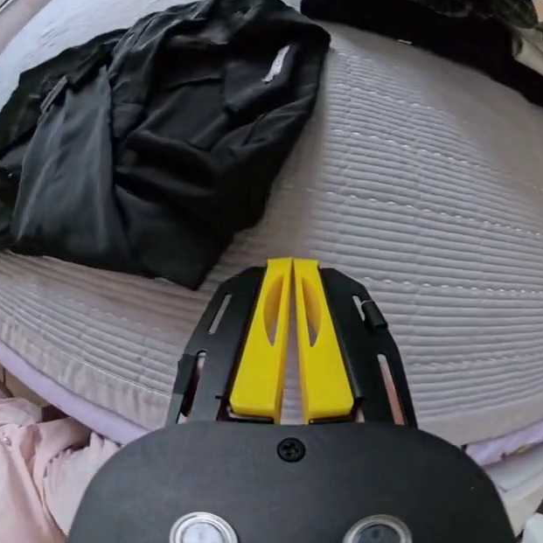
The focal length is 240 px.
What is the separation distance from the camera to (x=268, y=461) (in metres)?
0.045

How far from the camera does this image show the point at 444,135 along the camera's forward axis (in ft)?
0.741

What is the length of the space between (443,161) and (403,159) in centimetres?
5.6

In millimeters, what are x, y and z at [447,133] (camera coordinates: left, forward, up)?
(-218, 226, 173)

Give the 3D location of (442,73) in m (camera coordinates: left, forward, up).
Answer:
(-0.256, 0.239, 0.304)

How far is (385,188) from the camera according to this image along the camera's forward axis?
22.2cm

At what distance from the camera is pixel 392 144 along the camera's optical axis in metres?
0.231

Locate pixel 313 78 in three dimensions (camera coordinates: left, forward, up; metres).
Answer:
(-0.044, 0.228, 0.224)

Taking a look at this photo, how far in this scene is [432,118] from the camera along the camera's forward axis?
23.0 cm

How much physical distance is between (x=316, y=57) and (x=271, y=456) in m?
0.371

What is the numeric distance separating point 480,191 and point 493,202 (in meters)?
0.023

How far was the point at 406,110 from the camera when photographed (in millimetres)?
234

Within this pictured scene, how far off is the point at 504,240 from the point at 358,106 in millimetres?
237

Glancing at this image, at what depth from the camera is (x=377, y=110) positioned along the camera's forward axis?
0.777 feet

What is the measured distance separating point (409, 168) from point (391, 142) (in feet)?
0.125

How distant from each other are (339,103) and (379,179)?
0.111 metres

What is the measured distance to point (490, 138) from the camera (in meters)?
0.220

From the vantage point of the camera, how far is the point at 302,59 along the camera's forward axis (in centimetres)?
23.0
